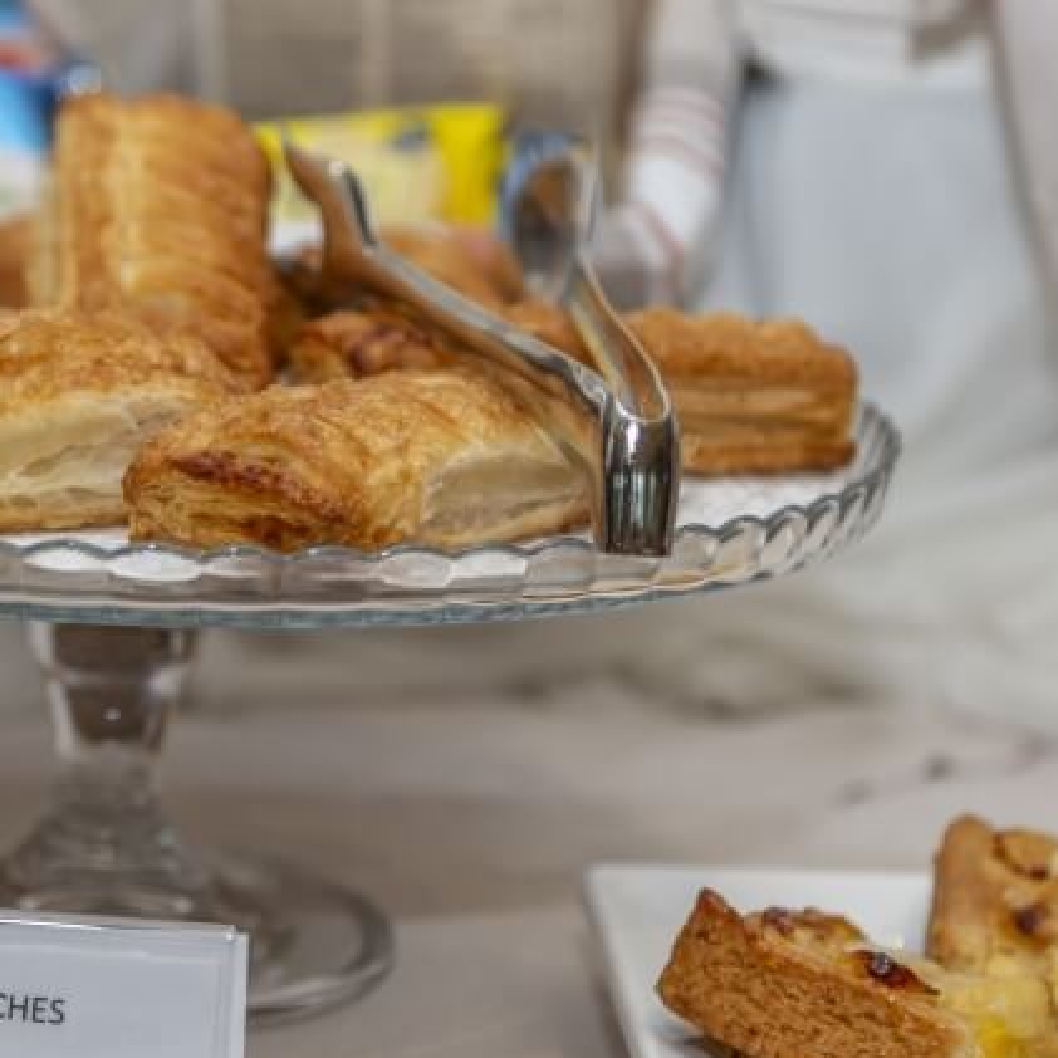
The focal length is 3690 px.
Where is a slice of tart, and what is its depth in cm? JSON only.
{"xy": [868, 1021], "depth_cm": 72.9}
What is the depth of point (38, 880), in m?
0.89
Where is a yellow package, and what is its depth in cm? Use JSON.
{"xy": [400, 159], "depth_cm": 107.5}
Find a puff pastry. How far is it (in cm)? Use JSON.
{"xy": [692, 353], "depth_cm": 81.6}
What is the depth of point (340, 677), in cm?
115.0
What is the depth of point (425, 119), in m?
1.09
